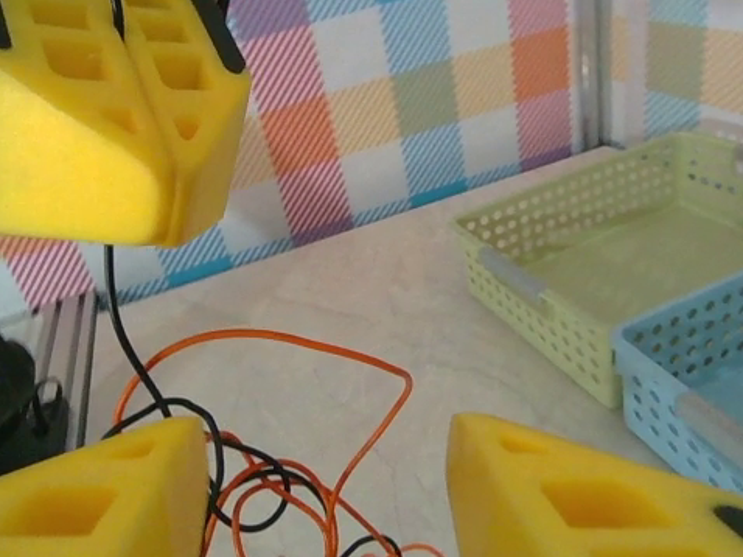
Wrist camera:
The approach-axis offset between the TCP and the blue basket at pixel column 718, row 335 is 28 centimeters.
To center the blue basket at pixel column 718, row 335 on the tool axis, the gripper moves 28 centimeters to the right and 19 centimeters down.
